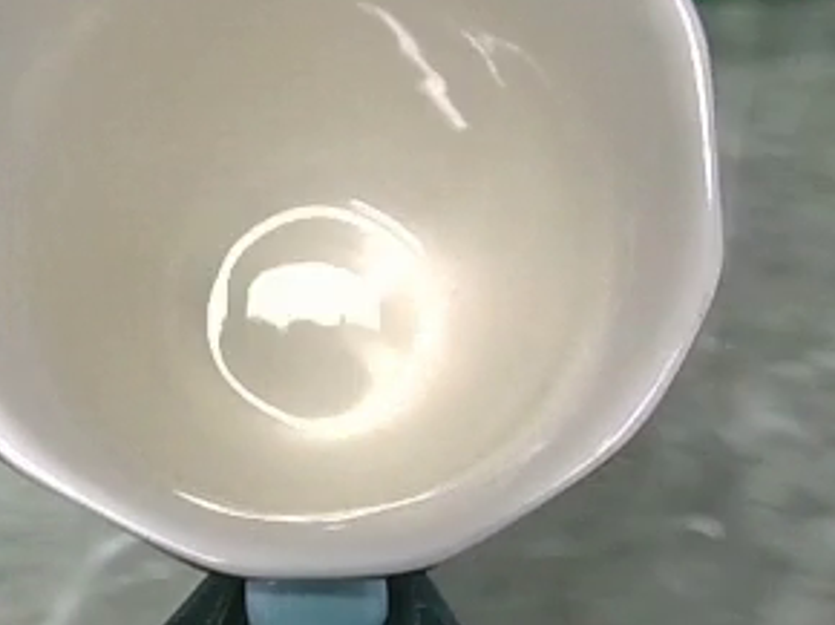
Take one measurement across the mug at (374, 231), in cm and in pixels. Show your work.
Real size ≈ 7.3 cm
Endpoints: (22, 471), (694, 14)
Size in pixels = √((694 - 22)² + (471 - 14)²) = 813 px
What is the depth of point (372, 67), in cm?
11.4
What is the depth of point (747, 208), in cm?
34.5
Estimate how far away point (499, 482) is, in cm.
10.4
